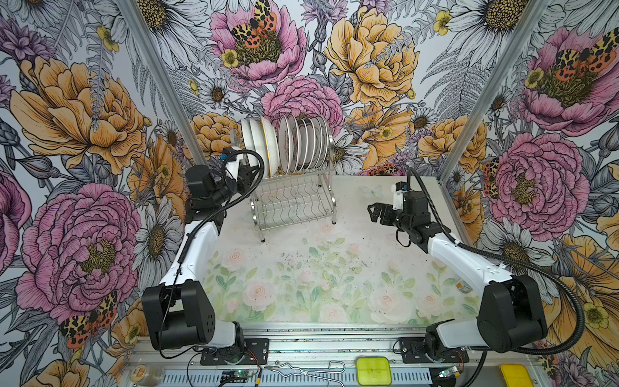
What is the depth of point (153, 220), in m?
0.851
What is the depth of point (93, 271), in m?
0.623
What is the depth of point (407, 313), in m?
0.830
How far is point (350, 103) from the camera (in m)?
0.982
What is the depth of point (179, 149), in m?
1.012
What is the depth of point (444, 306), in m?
0.851
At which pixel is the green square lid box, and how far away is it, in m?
(377, 367), 0.728 m
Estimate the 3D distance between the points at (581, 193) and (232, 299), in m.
1.064
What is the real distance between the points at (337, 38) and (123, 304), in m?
1.060
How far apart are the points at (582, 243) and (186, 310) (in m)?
0.927
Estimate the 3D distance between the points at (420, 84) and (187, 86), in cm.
87.7
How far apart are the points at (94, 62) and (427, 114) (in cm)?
110.1
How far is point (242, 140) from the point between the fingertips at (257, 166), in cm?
9.6
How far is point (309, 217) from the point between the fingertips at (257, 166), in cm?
34.6
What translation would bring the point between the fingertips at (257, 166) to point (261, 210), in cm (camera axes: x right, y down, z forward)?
-5.9, 14.9, 30.9
